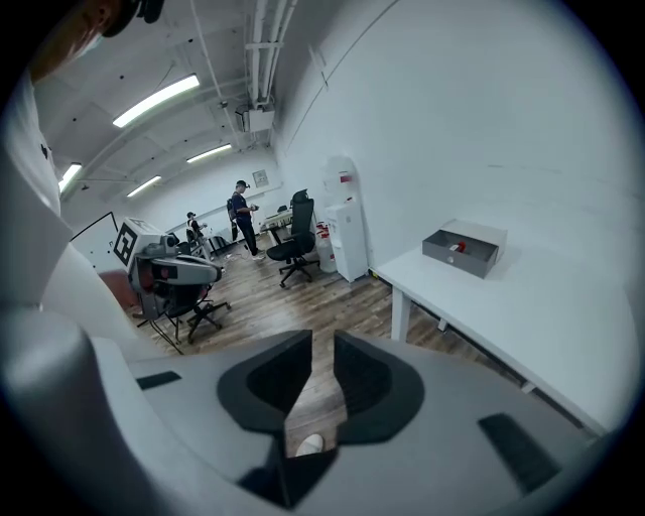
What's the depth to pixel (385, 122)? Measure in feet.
around 2.4 feet

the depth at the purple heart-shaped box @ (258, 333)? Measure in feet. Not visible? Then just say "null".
null

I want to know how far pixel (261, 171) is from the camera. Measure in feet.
around 12.6 feet

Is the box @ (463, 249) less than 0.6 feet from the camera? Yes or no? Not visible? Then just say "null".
no

